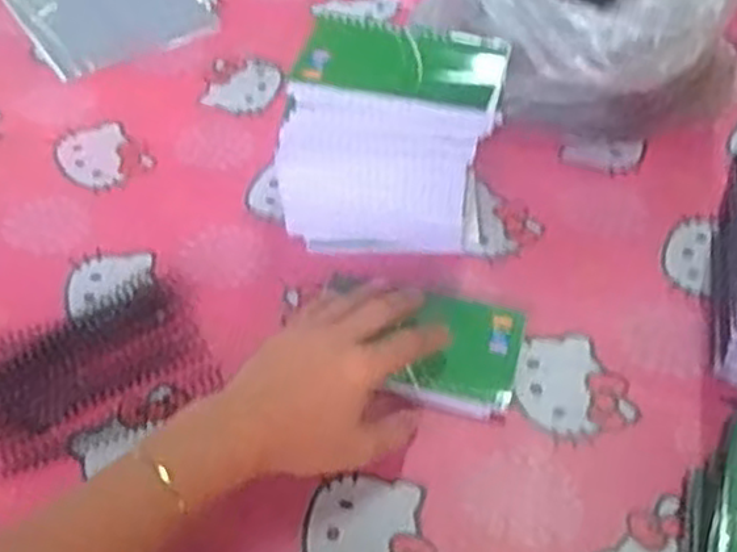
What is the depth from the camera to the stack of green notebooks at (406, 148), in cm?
64.3
